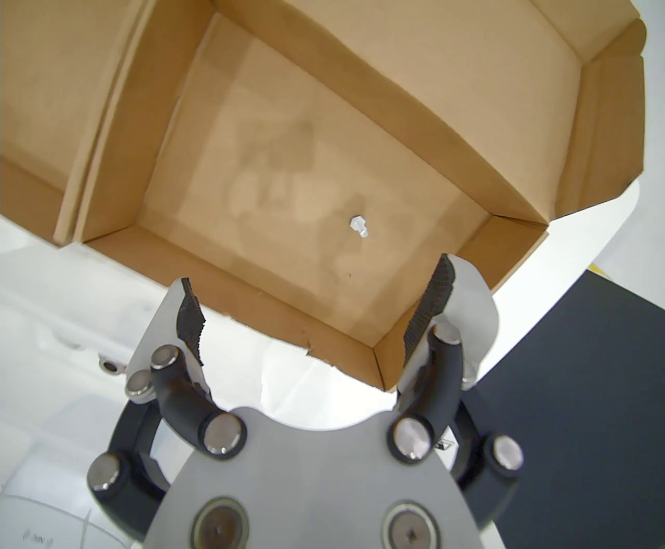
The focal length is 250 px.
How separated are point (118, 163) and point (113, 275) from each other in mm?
145

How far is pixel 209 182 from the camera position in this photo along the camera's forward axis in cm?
23.6

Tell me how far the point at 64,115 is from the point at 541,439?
0.940 meters

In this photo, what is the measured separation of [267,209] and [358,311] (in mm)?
153

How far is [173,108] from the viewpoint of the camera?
21.0cm

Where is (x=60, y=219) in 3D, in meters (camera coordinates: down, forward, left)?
(-0.038, 0.180, 0.194)

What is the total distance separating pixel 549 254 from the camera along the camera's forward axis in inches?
10.41

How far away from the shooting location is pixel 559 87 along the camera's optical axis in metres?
0.197

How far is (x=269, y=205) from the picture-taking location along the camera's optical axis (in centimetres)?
24.5

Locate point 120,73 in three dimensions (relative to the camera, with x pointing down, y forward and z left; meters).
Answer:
(-0.123, 0.147, 0.124)

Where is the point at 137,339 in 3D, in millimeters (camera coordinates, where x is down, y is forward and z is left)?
(89, 310, 226)

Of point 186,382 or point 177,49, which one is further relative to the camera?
point 177,49

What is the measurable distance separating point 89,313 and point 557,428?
890mm

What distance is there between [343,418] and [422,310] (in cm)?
35.4

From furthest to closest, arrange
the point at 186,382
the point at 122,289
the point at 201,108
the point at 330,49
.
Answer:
the point at 122,289, the point at 201,108, the point at 330,49, the point at 186,382

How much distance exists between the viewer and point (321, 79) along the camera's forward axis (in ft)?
0.649

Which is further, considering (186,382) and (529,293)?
(529,293)

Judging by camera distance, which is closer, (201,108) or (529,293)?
(201,108)

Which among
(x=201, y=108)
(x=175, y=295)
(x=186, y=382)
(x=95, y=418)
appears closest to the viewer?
(x=186, y=382)

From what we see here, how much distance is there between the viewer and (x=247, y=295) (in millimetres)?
256

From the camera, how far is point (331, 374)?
0.343m

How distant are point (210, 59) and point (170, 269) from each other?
0.181m

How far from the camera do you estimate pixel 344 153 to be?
0.224 m
